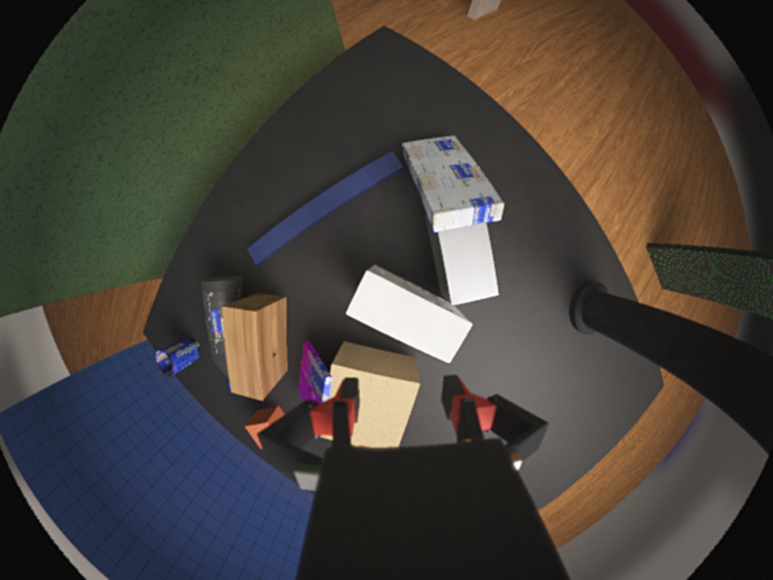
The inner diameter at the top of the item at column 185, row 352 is 1.6 inches.
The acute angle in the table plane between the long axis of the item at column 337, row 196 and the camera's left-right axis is 31°.
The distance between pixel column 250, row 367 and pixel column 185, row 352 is 7.3 inches.
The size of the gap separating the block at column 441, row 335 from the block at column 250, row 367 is 4.3 inches.
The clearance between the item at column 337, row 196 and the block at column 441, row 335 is 3.7 inches.
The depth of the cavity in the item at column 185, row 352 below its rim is 3.1 inches.
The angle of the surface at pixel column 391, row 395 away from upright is 90°.
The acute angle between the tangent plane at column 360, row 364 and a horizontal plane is 89°.
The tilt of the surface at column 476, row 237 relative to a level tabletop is 0°.
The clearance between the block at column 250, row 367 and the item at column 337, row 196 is 1.8 inches.
